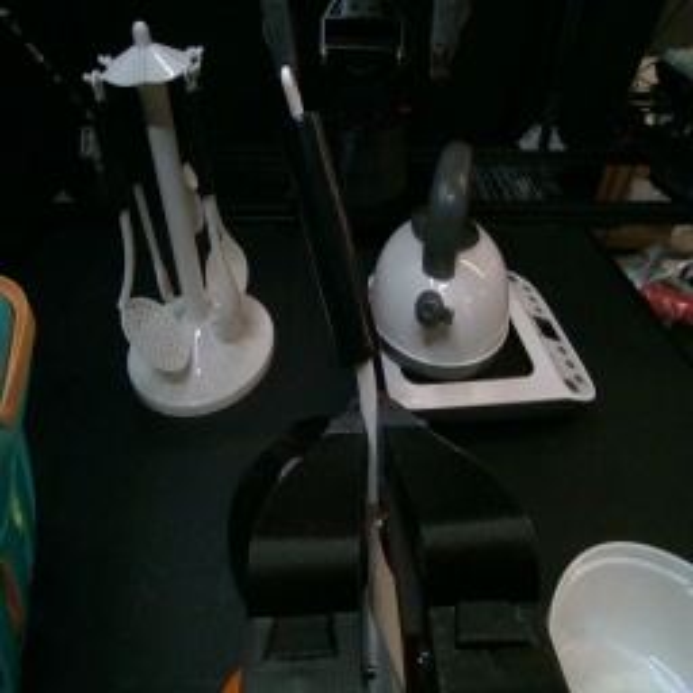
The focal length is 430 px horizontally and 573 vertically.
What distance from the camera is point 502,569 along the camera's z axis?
7.0cm

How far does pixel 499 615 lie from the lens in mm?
69

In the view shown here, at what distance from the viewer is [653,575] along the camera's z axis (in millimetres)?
223

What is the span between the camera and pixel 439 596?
2.75 inches

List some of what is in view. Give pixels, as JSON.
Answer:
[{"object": "white utensil rack", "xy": [188, 269]}, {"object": "scale", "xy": [550, 366]}, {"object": "spatula", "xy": [323, 207]}]

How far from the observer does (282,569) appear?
71 mm

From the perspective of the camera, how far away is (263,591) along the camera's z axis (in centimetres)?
7.0
